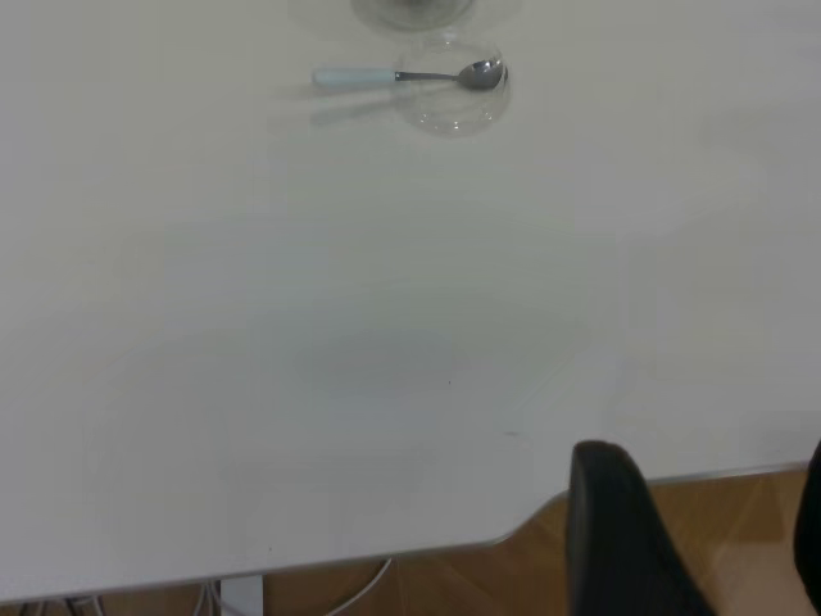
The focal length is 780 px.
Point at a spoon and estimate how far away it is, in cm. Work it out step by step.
Location: (480, 76)
Endpoints: (315, 83), (503, 73)
Size in pixels = √((503 − 315)² + (83 − 73)²) = 188 px
Actual size ≈ 14.0 cm
Distance = focal length × actual size ÷ size in pixels = 780 × 14.0 ÷ 188 = 58.1 cm
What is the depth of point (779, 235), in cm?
54.0
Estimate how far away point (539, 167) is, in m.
0.558
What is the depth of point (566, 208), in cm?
54.5
